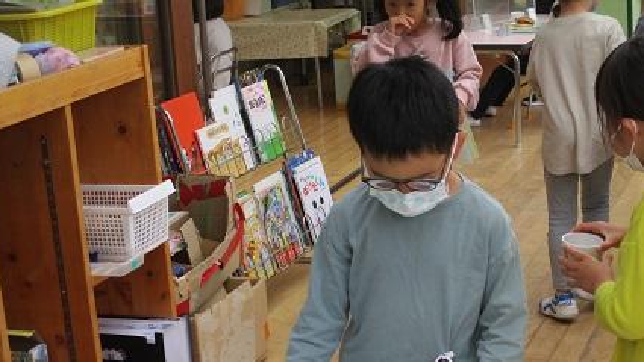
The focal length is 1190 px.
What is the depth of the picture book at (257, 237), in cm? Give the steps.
Endpoints: (244, 193), (265, 278)
Real size ≈ 36.8 cm
Size in the image = √((265 − 244)² + (278 − 193)²) = 88 px
Distance = focal length × real size / size in the image = 1190 × 36.8 / 88 = 497.6 cm
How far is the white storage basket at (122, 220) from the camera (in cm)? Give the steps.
Endpoints: (84, 220), (169, 220)
Real size ≈ 25.3 cm
Size in the image = 169 − 84 = 85 px
Distance = focal length × real size / size in the image = 1190 × 25.3 / 85 = 354.2 cm
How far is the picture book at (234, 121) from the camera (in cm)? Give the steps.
Endpoints: (223, 87), (246, 170)
Real size ≈ 36.3 cm
Size in the image = √((246 − 223)² + (170 − 87)²) = 86 px
Distance = focal length × real size / size in the image = 1190 × 36.3 / 86 = 502.3 cm
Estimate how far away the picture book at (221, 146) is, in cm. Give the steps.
Endpoints: (218, 121), (235, 177)
Real size ≈ 24.0 cm
Size in the image = √((235 − 218)² + (177 − 121)²) = 59 px
Distance = focal length × real size / size in the image = 1190 × 24.0 / 59 = 484.1 cm
